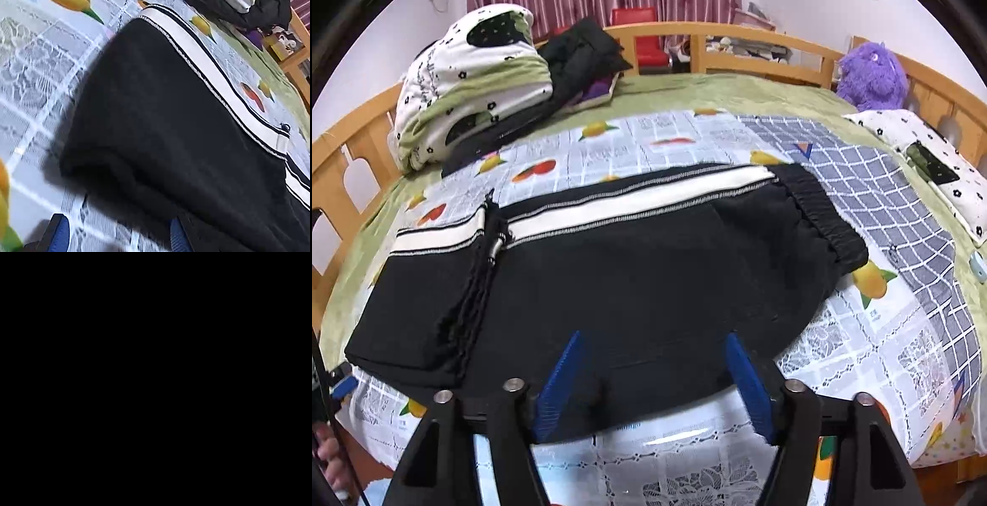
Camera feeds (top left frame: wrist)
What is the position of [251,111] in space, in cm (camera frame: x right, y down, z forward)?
(13.6, -2.3, 34.8)

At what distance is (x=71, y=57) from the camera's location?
0.630 feet

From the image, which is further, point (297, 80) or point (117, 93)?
point (297, 80)

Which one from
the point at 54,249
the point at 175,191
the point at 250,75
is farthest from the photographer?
the point at 250,75

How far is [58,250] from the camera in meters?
0.089

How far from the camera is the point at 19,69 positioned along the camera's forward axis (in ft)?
0.486

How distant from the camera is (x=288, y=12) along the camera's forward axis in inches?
30.92

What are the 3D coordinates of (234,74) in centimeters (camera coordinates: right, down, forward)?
(15.8, -10.3, 49.0)

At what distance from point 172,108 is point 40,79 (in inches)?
3.92

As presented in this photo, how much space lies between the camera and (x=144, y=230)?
0.153m

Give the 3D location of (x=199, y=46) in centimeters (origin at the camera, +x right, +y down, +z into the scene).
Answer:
(5.6, -9.8, 30.6)

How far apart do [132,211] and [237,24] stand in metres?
0.698

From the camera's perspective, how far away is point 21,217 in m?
0.104

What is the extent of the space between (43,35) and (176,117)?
0.123m

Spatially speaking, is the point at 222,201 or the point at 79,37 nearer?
the point at 222,201

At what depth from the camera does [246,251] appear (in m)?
0.167

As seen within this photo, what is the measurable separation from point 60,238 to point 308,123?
1.355 meters

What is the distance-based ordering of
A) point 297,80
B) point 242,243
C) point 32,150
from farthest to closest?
point 297,80
point 242,243
point 32,150

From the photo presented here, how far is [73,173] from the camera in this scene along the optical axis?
138mm

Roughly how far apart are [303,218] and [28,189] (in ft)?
1.431

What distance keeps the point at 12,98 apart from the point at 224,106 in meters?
0.238

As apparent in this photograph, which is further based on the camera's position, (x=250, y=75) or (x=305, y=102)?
(x=305, y=102)

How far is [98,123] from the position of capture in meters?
0.146
